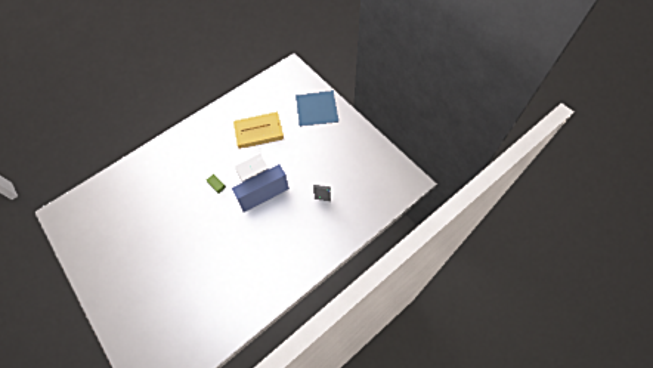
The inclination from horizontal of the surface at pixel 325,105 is 0°.
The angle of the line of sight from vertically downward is 27°.
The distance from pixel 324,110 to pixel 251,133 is 8 inches.
